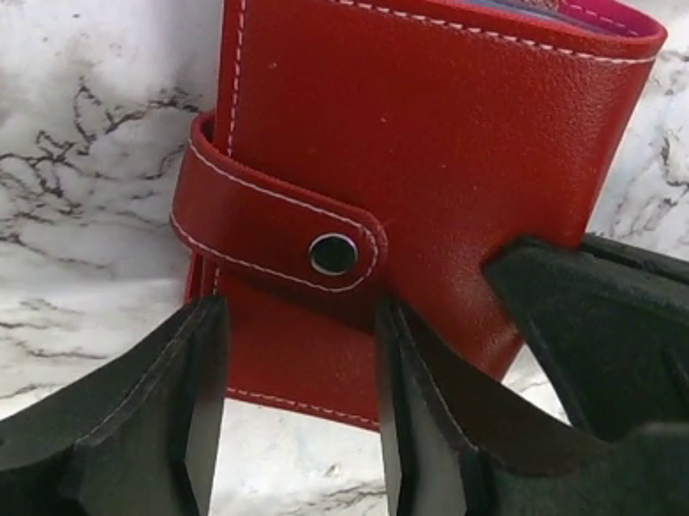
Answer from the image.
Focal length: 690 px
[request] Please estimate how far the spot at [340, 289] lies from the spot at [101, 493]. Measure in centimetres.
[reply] 8.2 cm
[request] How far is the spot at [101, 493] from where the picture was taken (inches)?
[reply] 2.7 in
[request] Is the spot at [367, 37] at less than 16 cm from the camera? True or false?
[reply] true
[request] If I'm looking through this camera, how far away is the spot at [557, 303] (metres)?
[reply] 0.140 m
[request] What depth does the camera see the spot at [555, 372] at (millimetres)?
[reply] 146 mm
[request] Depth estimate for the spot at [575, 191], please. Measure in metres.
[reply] 0.135 m
